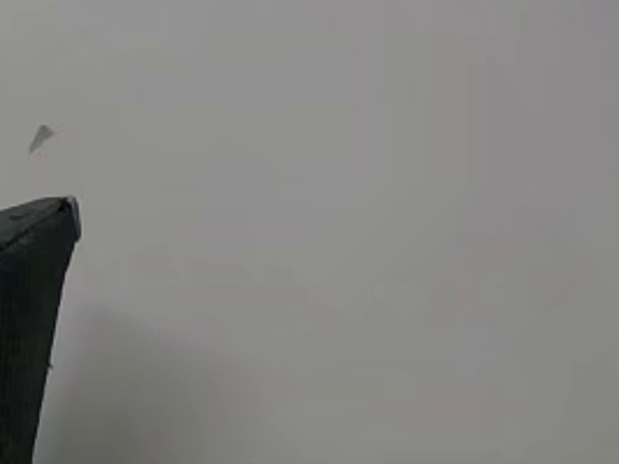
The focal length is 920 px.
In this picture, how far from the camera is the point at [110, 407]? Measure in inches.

The camera is 4.4 in from the point at [110, 407].

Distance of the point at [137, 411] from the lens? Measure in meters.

0.111 m, roughly.

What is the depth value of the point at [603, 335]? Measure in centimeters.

That's 11.5 cm.

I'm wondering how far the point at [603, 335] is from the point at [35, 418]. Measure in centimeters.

6.8 cm or so.

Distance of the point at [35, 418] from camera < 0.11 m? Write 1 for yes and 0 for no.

1

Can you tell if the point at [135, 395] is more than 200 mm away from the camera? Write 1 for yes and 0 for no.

0

